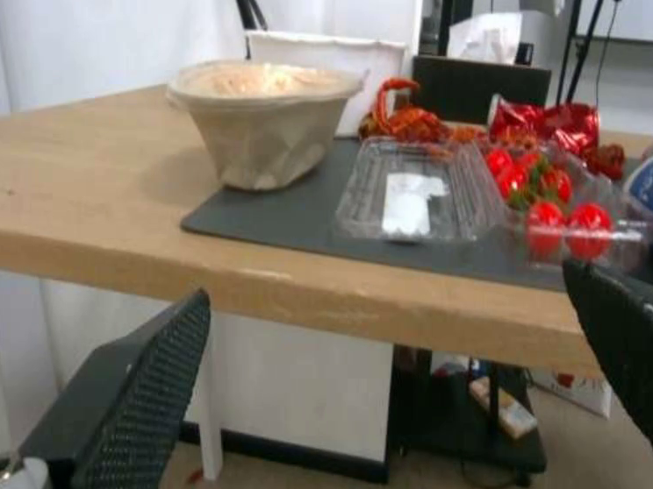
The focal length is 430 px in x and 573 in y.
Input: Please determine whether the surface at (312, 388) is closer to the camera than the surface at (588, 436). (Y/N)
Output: Y
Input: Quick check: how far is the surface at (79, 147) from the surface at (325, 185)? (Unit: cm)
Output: The distance is about 25.4 cm.
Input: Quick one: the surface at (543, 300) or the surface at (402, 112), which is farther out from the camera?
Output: The surface at (402, 112) is further.
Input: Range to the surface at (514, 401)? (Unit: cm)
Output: 117.9 cm, roughly.
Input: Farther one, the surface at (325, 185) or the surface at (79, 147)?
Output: The surface at (79, 147), I'd say.
